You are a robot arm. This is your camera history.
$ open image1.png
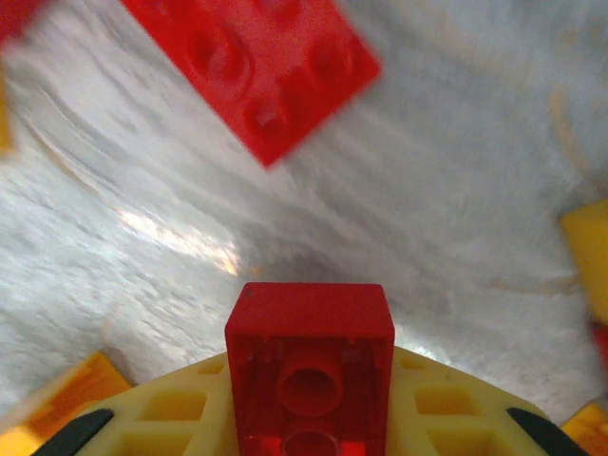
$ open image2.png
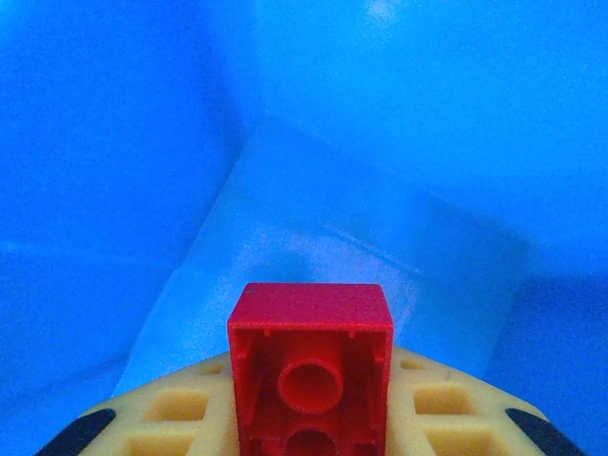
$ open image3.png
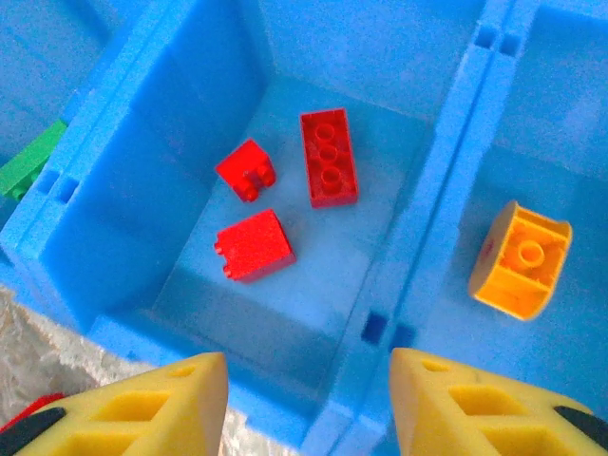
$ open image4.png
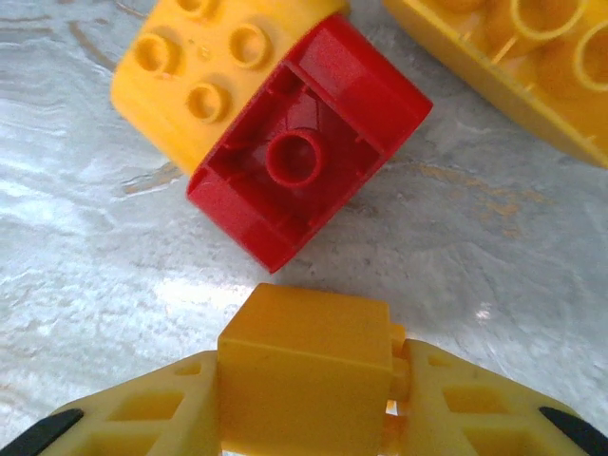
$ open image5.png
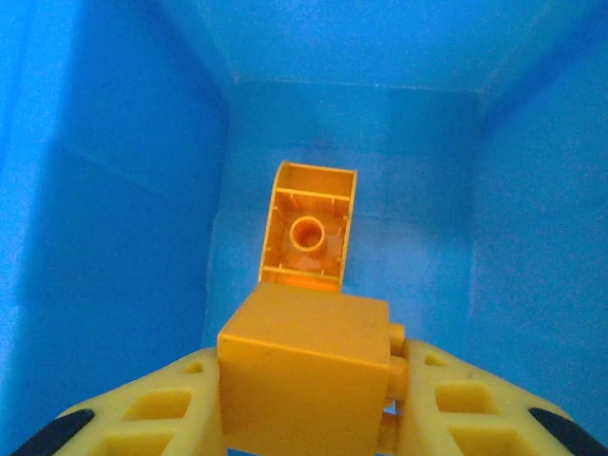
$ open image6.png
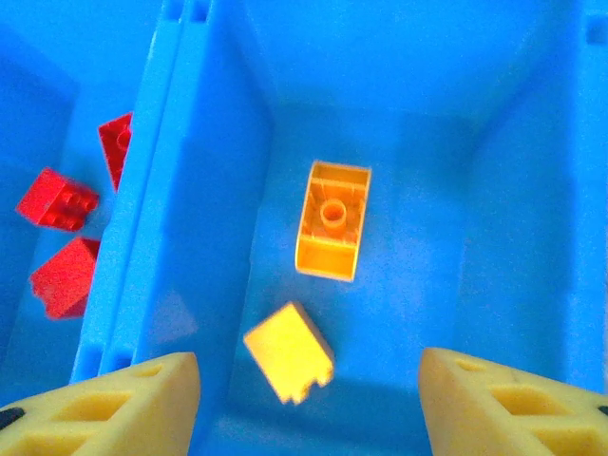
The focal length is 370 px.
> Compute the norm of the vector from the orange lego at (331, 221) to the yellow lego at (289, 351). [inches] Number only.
2.8
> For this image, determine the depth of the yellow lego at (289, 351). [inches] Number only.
7.4
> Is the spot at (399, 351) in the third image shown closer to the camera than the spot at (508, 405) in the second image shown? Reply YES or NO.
NO
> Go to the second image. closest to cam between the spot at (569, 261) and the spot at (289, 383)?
spot at (289, 383)
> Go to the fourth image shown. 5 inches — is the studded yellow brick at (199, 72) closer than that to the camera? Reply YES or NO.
YES
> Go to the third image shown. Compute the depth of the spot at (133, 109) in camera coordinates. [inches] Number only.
6.8
